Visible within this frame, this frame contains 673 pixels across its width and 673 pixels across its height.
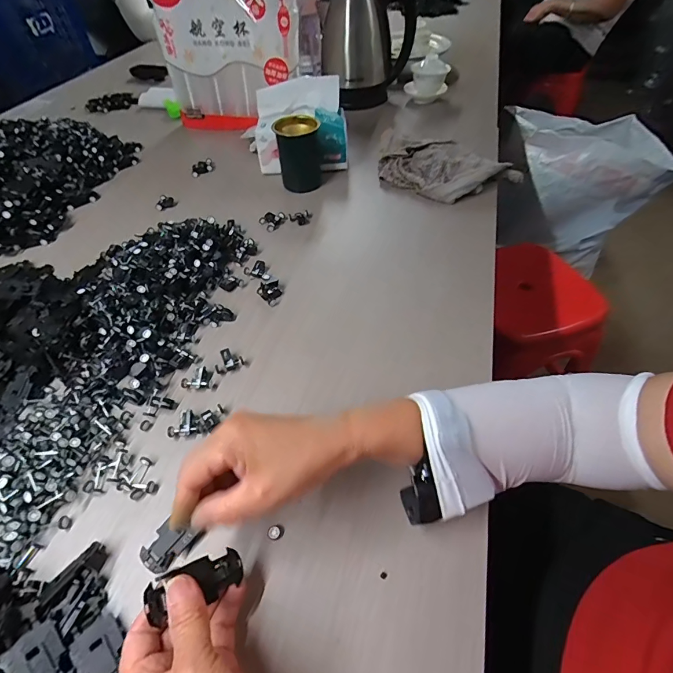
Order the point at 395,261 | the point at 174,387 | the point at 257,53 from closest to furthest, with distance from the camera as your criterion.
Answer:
1. the point at 174,387
2. the point at 395,261
3. the point at 257,53

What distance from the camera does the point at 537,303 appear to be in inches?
33.20

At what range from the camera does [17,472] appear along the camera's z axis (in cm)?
34.3

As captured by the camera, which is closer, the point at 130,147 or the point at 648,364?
the point at 130,147

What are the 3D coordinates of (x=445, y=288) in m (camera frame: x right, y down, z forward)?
(0.192, -0.085, 0.674)

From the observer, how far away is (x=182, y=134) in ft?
2.79

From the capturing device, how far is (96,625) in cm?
28.1

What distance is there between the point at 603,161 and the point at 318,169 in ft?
2.37

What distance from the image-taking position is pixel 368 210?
64.9 cm

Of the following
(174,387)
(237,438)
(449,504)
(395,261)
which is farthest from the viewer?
(395,261)

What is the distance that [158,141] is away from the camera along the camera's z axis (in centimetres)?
82.3

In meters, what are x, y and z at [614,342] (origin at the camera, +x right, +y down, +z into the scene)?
(0.906, 0.020, 1.250)

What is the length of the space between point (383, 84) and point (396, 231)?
465 millimetres

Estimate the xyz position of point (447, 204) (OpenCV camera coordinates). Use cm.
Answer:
(18.2, -21.5, 62.5)

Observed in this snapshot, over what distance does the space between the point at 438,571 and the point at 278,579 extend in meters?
0.13

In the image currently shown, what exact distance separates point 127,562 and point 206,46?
34.13 inches

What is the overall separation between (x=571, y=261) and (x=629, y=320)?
42.7 centimetres

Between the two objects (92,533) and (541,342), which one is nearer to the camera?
(92,533)

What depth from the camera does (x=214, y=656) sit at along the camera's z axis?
8.79 inches

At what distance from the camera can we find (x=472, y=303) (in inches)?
27.05

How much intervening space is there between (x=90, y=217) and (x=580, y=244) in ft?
3.81

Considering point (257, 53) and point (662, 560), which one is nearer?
point (662, 560)

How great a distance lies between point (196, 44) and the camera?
0.75 m
